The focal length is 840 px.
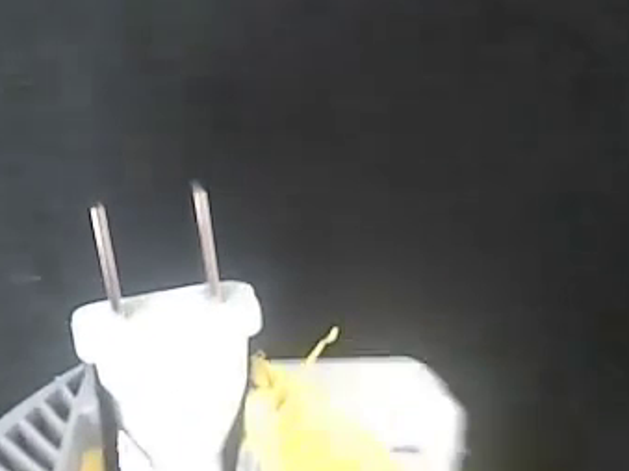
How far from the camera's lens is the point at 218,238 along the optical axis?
0.475ft

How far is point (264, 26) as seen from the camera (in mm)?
140

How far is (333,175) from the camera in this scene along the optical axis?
0.482ft

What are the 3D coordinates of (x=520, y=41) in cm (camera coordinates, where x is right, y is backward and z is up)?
(3.4, -14.9, 3.2)

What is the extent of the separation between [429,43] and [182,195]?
4.8cm

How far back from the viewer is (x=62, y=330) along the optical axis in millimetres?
143

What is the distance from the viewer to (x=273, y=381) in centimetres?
12.1

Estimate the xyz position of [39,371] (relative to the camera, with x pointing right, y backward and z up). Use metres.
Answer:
(-0.048, -0.143, -0.024)

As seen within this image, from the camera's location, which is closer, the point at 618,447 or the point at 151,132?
the point at 151,132

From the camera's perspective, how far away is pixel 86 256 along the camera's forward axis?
5.55 inches

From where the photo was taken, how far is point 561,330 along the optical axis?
0.528 feet

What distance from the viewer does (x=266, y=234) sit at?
147 millimetres

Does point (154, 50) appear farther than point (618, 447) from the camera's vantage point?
No

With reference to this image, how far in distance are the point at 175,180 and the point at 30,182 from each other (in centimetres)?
2.4

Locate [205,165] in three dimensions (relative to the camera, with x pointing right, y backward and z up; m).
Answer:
(-0.018, -0.142, 0.012)

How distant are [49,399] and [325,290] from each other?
0.185 ft

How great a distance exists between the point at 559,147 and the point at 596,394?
1.87 inches

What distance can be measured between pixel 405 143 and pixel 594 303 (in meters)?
0.047

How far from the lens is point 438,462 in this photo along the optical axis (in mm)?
110

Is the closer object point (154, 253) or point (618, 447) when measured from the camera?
point (154, 253)

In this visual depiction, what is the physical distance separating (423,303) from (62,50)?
7.6 centimetres
